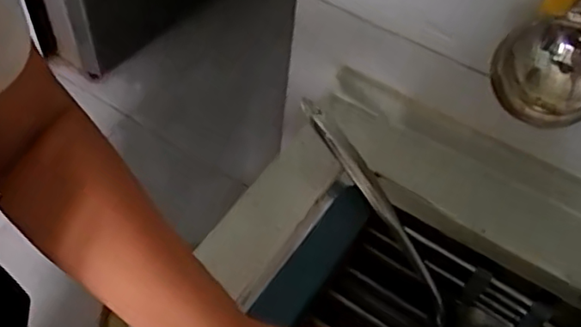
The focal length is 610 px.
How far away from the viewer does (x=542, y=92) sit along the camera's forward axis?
47.5cm

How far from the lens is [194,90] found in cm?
165.9

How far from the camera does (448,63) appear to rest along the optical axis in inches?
23.76

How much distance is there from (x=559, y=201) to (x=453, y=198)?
0.112m

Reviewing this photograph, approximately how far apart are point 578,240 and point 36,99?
55.3 cm

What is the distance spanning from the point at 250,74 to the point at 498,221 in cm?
114.1

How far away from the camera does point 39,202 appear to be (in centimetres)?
36.9

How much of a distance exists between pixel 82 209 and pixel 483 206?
47.4cm

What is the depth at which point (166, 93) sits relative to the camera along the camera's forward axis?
162.0cm

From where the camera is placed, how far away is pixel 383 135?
2.279 ft

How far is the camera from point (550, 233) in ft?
2.167

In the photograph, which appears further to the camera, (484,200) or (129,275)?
(484,200)

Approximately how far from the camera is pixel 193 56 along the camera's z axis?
1.701 metres

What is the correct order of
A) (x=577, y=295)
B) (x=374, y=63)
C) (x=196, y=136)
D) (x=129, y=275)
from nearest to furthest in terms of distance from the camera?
1. (x=129, y=275)
2. (x=577, y=295)
3. (x=374, y=63)
4. (x=196, y=136)

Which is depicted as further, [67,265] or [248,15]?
[248,15]

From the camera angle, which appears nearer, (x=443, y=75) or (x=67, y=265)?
(x=67, y=265)

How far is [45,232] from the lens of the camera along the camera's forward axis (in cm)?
37.1

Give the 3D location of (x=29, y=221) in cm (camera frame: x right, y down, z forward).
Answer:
(-16.4, 3.7, 37.6)

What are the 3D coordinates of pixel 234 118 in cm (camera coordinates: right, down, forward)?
(-15.3, -12.4, 164.4)

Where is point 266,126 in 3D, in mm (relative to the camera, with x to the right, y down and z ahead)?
(-65, -101, 1658)

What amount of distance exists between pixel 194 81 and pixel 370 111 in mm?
1065

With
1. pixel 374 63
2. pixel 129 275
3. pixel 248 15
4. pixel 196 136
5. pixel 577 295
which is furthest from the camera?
pixel 248 15

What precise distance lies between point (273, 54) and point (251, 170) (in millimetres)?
388
